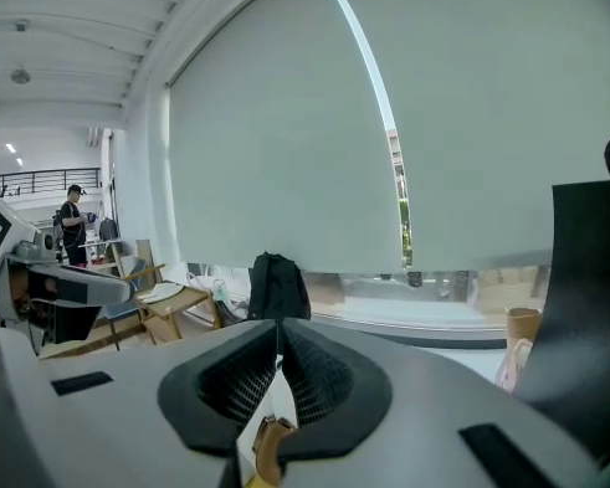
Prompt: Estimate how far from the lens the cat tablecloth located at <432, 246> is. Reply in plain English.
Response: I can't find the cat tablecloth in this picture.

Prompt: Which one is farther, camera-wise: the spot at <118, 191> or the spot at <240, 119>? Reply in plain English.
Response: The spot at <118, 191> is the more distant one.

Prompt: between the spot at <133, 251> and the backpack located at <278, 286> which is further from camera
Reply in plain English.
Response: The farther one is the spot at <133, 251>.

